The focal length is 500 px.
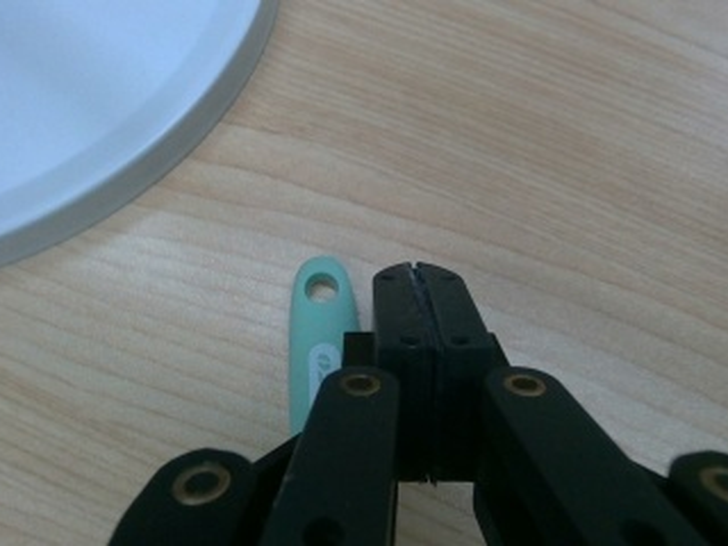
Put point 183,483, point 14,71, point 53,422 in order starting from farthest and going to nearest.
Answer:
1. point 14,71
2. point 53,422
3. point 183,483

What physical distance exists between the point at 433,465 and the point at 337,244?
0.221 feet

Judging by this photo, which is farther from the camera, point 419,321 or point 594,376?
point 594,376

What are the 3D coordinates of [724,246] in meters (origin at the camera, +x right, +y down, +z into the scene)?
(0.095, -0.007, 0.128)

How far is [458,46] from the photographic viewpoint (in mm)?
151

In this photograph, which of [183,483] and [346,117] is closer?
[183,483]

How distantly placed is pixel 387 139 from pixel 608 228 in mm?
65

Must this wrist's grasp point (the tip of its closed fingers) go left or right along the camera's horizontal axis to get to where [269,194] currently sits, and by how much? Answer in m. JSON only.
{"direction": "left", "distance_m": 0.036}

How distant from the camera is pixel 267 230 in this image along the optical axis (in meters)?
0.13

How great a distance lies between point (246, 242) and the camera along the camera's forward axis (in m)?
0.13

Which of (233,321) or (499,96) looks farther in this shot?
(499,96)

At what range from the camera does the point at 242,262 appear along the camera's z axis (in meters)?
0.13

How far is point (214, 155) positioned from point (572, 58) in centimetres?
11.1

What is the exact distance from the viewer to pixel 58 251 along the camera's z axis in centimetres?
13.1

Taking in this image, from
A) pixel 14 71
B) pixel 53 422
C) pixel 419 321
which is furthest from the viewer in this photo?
pixel 14 71

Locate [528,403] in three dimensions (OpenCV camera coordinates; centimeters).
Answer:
(2.2, 1.8, 6.6)

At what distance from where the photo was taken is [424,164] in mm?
138

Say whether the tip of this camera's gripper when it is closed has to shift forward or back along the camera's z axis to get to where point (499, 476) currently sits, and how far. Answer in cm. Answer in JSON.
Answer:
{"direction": "back", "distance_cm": 4.4}

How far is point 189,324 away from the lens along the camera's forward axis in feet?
0.41

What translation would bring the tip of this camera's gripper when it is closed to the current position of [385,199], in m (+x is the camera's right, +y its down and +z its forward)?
(-0.005, -0.027, 0.022)

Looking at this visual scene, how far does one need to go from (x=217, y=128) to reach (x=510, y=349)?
101mm

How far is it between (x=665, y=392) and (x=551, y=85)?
0.09 meters

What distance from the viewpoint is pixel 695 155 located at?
137mm

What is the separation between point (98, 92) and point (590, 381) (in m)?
0.15

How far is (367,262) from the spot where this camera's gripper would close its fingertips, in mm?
21

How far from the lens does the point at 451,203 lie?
0.13m

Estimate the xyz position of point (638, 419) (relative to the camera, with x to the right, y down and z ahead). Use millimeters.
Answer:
(64, 35, 115)
